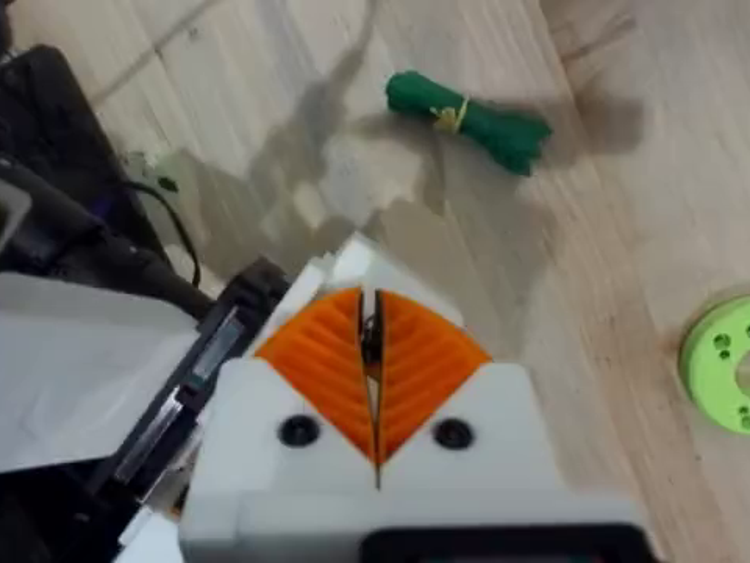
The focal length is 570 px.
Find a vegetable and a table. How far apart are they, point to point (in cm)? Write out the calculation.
Vegetable: at (467, 118), depth ≈ 33.4 cm
Table: at (667, 174), depth ≈ 34.7 cm
Gap across the image ≈ 12.8 cm
Depth gap = 34.7 - 33.4 = 1.3 cm
Straight-line distance = sqrt(gap across the image^2 + depth gap^2) = sqrt(12.8^2 + 1.3^2) = 12.9 cm
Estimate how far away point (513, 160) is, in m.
0.338
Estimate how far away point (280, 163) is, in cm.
37.7
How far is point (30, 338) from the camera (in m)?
0.151
